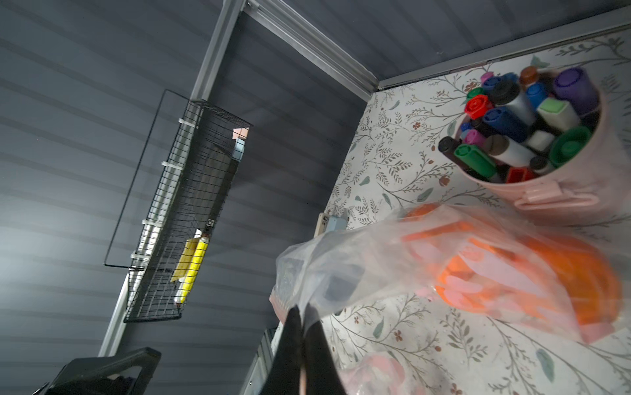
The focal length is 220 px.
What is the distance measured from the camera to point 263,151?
550 millimetres

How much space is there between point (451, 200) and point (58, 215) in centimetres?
70.1

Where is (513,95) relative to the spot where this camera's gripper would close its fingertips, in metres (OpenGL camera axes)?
(0.150, 0.117, -0.065)

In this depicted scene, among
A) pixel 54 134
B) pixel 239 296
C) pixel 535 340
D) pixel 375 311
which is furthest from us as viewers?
pixel 239 296

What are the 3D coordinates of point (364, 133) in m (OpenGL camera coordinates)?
(0.146, 0.139, -0.548)

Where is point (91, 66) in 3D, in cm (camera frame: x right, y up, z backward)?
(-39.3, 21.7, -40.4)

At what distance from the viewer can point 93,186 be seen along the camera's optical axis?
0.44 m

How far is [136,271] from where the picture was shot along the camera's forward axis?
475 millimetres

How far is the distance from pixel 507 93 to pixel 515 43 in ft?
0.84

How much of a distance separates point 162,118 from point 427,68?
54.9 cm

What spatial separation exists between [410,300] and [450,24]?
417 millimetres

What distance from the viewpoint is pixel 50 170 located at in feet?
1.35

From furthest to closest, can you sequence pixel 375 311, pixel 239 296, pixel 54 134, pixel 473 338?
pixel 239 296 → pixel 54 134 → pixel 375 311 → pixel 473 338

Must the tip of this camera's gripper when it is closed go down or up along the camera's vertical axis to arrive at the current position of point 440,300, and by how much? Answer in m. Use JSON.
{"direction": "down", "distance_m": 0.079}

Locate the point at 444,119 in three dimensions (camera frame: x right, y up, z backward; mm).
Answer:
(231, 115, -366)

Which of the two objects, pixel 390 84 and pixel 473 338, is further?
pixel 390 84

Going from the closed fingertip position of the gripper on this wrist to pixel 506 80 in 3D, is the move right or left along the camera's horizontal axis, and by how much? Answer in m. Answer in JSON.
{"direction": "right", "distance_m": 0.148}

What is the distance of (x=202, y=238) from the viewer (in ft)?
1.29

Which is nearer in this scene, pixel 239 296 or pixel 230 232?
pixel 230 232

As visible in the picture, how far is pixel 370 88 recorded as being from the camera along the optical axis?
23.37 inches

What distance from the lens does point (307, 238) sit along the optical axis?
65.0 cm

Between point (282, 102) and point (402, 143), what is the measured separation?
0.964ft

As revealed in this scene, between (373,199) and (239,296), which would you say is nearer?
(373,199)

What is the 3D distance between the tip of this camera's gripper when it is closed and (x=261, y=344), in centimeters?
69.6

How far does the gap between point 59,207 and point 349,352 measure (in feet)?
1.98

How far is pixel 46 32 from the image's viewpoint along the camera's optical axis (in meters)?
0.37

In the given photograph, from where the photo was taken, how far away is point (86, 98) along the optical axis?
1.346ft
